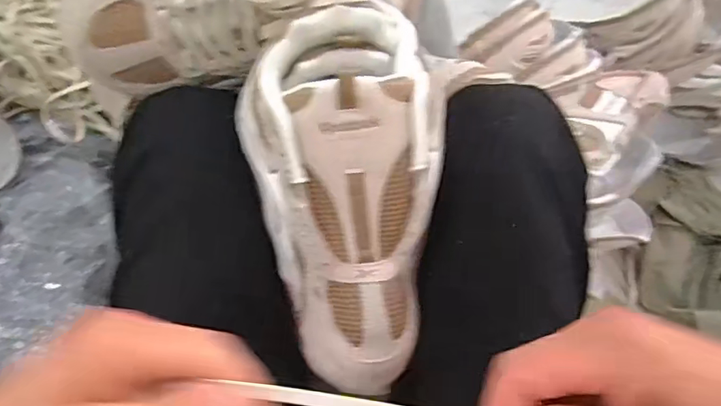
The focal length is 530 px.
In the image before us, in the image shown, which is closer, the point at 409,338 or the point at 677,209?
the point at 409,338

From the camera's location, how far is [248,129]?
0.34m

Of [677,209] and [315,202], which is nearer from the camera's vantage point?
[315,202]

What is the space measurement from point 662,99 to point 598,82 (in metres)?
0.11

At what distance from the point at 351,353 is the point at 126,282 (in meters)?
0.17

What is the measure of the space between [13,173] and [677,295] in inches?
34.53

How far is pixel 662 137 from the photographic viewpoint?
82.6cm

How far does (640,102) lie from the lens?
0.61m

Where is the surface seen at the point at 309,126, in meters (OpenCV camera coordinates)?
(-0.029, -0.043, 0.300)

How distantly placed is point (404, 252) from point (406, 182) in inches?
1.94

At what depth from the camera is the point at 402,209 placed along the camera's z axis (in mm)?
326

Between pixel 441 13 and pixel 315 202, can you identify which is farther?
pixel 441 13

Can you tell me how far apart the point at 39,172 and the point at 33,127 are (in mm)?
114

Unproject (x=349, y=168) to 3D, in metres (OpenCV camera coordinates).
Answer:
(-0.007, -0.020, 0.310)

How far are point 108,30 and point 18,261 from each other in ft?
1.20

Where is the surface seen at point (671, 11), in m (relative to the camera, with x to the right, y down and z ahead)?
(0.413, -0.252, 0.716)

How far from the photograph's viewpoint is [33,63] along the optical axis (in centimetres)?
68.9

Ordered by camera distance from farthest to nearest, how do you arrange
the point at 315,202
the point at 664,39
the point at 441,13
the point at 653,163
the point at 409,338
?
1. the point at 664,39
2. the point at 653,163
3. the point at 441,13
4. the point at 409,338
5. the point at 315,202

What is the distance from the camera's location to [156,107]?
368mm

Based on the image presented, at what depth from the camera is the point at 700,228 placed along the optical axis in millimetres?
726

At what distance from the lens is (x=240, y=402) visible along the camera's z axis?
0.20 metres

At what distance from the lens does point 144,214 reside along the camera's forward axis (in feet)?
1.22

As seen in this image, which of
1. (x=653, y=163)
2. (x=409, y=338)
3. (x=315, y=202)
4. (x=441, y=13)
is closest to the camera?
(x=315, y=202)
